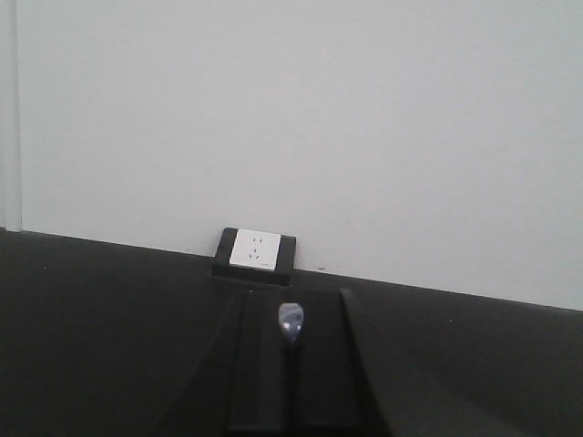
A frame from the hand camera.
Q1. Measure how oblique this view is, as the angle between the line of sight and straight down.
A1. 74°.

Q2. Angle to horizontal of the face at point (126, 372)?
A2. 0°.

